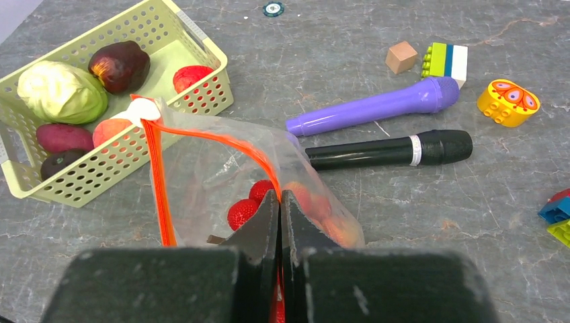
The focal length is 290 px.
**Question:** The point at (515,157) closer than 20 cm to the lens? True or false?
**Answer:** False.

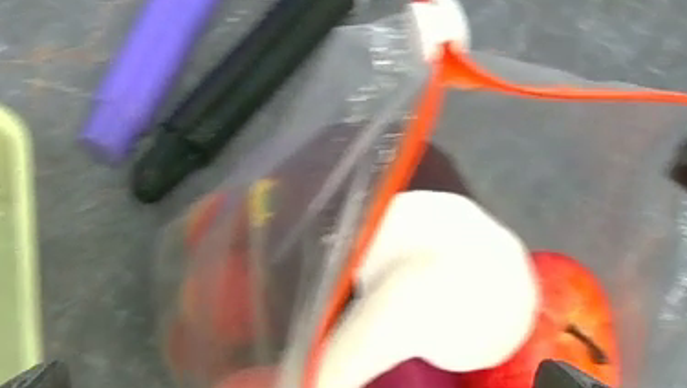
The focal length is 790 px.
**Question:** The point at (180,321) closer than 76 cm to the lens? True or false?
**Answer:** True.

